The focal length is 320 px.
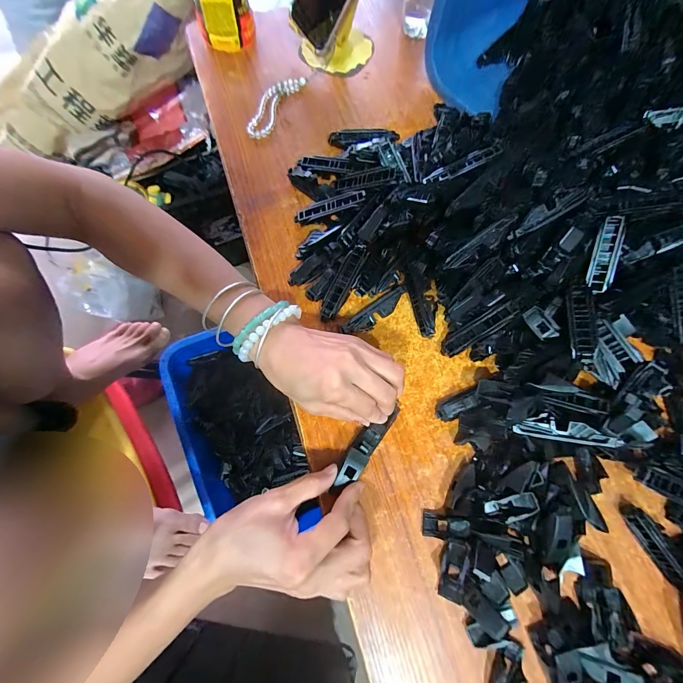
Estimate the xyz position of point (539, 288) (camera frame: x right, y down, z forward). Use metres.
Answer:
(0.190, -0.051, 0.310)

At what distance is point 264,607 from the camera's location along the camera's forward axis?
0.758m

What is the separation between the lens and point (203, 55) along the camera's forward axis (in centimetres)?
42.5

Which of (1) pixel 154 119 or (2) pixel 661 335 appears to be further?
(1) pixel 154 119

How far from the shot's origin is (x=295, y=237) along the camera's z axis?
35.3cm

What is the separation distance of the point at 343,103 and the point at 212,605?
39.79 inches

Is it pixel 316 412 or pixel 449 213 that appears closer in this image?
pixel 316 412

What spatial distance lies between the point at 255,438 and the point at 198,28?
0.636 meters

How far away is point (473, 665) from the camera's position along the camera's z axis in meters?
0.251

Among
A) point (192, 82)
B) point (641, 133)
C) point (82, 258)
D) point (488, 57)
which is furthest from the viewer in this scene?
point (82, 258)

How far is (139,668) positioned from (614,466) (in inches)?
16.58

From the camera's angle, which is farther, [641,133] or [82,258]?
[82,258]

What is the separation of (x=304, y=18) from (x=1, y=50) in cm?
189.2

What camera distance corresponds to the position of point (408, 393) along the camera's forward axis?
311mm

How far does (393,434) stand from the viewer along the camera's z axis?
0.300 m

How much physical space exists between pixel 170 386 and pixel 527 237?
0.597 m

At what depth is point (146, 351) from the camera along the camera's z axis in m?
0.527

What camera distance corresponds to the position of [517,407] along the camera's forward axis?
0.280m

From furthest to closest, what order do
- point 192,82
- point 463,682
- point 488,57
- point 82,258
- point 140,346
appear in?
point 82,258
point 192,82
point 140,346
point 488,57
point 463,682

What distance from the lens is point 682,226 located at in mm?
318

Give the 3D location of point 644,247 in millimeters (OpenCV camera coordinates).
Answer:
(299, -93, 319)

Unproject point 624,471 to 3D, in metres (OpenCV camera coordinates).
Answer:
(0.260, 0.119, 0.297)

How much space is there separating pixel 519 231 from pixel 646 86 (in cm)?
27.9
